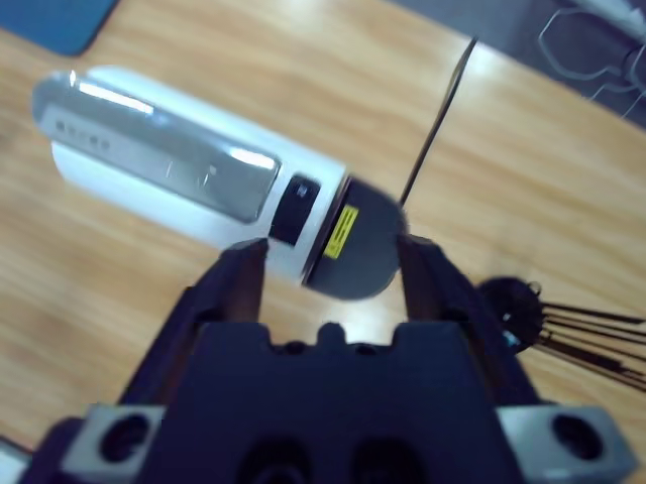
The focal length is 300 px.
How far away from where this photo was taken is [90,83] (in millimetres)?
197

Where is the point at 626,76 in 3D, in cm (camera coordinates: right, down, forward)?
(128.8, -78.4, 124.2)

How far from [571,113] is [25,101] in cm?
78.6

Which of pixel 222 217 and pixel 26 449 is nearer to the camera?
pixel 222 217

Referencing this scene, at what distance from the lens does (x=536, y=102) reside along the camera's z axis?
0.43 m

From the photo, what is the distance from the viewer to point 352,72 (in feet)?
1.40

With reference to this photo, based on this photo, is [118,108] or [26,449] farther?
[26,449]

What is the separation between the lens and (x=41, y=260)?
398 millimetres

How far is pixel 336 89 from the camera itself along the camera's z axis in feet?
1.39

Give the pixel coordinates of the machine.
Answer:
[203, 176]

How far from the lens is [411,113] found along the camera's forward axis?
1.403 ft

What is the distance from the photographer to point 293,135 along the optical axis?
1.375 ft

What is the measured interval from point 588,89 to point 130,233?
5.699 ft

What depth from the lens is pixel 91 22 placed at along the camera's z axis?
0.41m

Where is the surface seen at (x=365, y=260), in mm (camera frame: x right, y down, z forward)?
(29, 4, 252)

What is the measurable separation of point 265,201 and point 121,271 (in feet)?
1.05

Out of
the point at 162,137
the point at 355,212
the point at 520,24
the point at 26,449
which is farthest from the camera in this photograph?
the point at 520,24

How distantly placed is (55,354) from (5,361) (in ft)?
0.25
